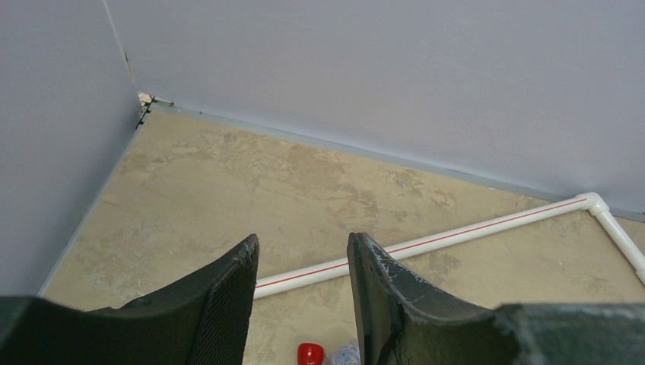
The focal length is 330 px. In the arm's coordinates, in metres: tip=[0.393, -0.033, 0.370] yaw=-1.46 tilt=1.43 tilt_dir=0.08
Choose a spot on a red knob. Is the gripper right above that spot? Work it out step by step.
Red knob: pixel (309, 350)
Going straight down, the gripper lands at: (267, 349)
Error right in the image: about 0.054 m
Error up in the image: about -0.003 m
Image right, in the arm's axes = (cos(yaw), sin(yaw)) = (cos(-1.46), sin(-1.46)) = (0.111, -0.994)
Image up, in the arm's axes = (-sin(yaw), cos(yaw)) = (0.994, 0.111)
Move = error right * image right + error up * image up = 0.054 * (0.111, -0.994) + (-0.003) * (0.994, 0.111) = (0.003, -0.054) m
New position = tip + move = (0.393, -0.033) + (0.003, -0.054) = (0.396, -0.087) m
Distance to move = sqrt(0.003^2 + (-0.054)^2) = 0.054 m
Lined up (within 0.02 m)? 0.054 >= 0.02, so no
